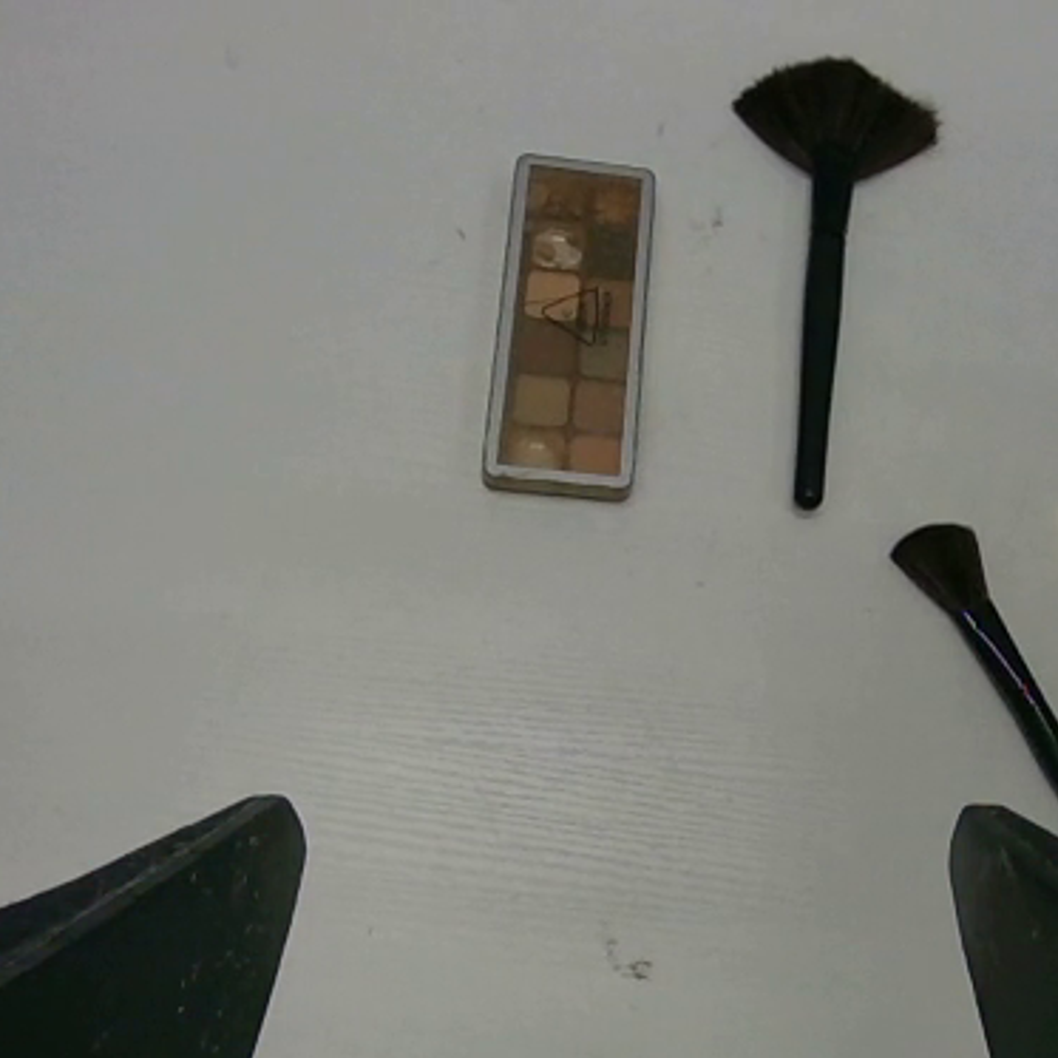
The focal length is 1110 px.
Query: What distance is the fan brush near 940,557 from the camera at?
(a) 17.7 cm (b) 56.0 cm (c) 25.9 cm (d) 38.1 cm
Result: d
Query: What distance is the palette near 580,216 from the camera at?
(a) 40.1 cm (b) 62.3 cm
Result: a
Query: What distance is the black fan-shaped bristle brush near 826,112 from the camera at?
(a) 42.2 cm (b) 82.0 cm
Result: a
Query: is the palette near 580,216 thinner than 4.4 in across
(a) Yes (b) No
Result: a
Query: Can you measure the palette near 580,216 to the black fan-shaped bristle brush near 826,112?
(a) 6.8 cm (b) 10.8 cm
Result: b
